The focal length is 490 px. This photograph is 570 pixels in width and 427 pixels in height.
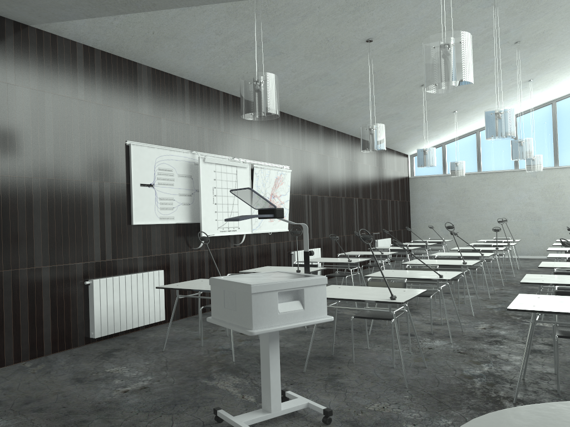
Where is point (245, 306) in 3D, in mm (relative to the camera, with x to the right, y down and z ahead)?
(-228, 534, 2826)

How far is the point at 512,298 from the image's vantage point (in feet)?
24.3

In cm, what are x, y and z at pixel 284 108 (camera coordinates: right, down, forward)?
(-1, -189, 890)

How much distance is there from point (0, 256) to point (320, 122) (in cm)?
698

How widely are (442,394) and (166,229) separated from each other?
3993 millimetres

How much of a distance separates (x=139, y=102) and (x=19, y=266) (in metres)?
2.43

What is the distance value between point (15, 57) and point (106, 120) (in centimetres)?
112

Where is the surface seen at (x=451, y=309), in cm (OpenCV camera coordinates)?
(225, 131, 668)

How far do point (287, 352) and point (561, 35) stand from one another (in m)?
8.21

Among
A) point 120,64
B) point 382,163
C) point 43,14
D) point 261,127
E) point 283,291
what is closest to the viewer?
point 283,291

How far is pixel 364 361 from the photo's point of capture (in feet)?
14.5

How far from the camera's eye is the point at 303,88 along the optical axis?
325 inches

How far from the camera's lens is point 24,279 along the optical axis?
469 centimetres

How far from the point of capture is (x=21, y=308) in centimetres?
467

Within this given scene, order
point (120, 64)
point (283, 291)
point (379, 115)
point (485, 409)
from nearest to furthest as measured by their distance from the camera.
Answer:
point (283, 291) < point (485, 409) < point (120, 64) < point (379, 115)

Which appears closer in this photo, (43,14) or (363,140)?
(43,14)

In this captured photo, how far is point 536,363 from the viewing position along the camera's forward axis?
4.23m

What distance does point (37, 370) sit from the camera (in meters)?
4.42

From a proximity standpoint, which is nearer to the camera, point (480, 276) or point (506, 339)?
point (506, 339)

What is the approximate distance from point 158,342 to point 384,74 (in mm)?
5932

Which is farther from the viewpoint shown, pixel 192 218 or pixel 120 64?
pixel 192 218

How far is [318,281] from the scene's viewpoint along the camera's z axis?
119 inches

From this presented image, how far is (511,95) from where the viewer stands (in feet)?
40.2
